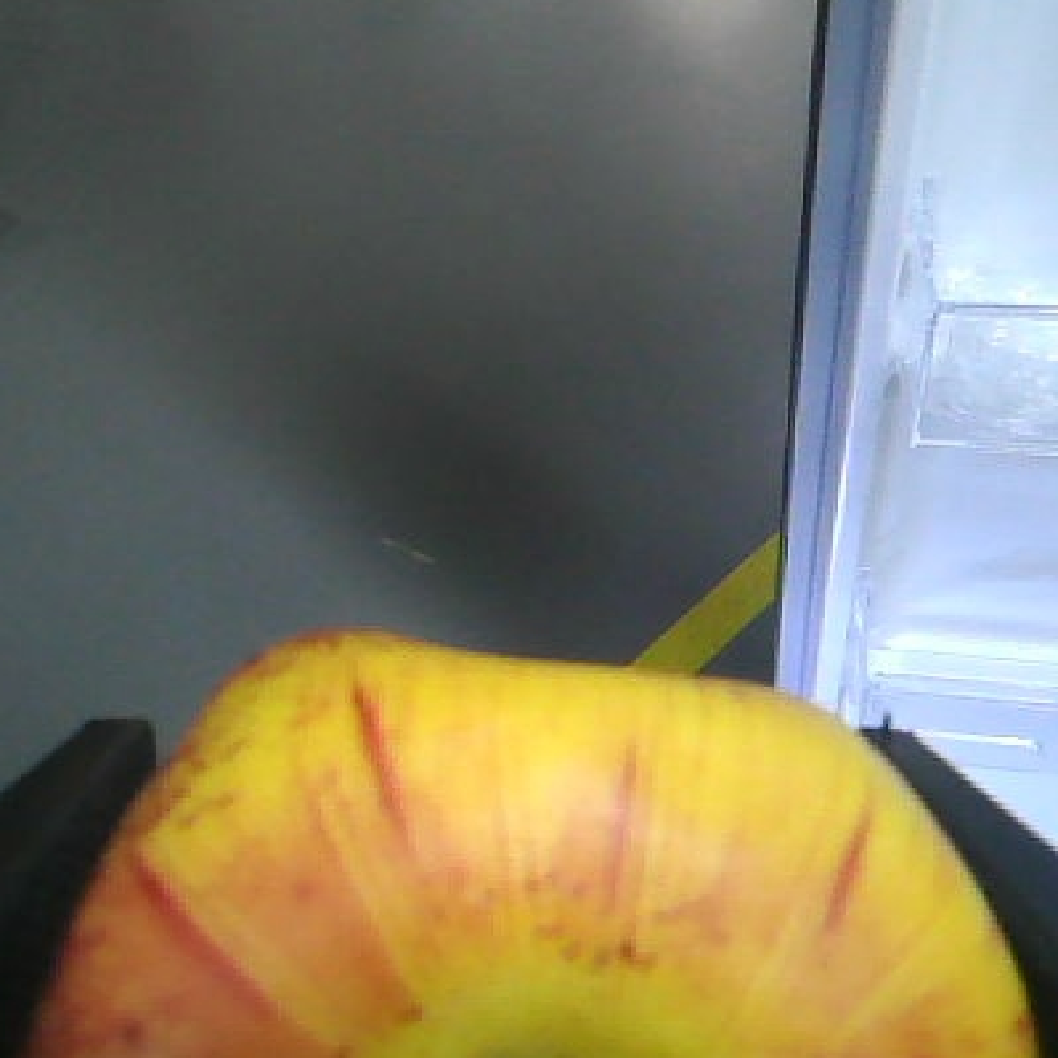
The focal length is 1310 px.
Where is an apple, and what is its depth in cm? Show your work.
Location: (441, 905)
Edges: (86, 900), (982, 900)
Span in the image = 982 - 86 = 896 px
Actual span ~ 5.8 cm
Distance from the camera = focal length * actual span / span in the image = 1310 * 5.8 / 896 = 8.5 cm
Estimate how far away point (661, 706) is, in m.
0.090
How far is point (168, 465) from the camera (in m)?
1.581
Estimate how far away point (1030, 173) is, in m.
0.542
